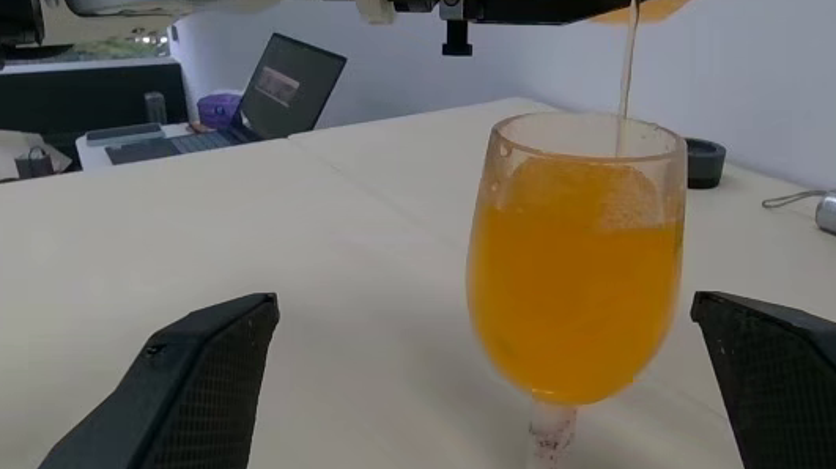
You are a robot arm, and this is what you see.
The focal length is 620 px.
[request] Which has the lower depth value, the stem or the drink @ (577, 246)?
A. the stem
B. the drink
[reply] B. the drink
[request] Across, is the drink @ (577, 246) bigger than 0.1 metres?
A. No
B. Yes
[reply] A. No
[request] What's the as-the-crow-flies distance from the drink @ (577, 246) to the stem @ (551, 422)?
A. 0.171 metres
B. 0.040 metres
C. 0.083 metres
[reply] C. 0.083 metres
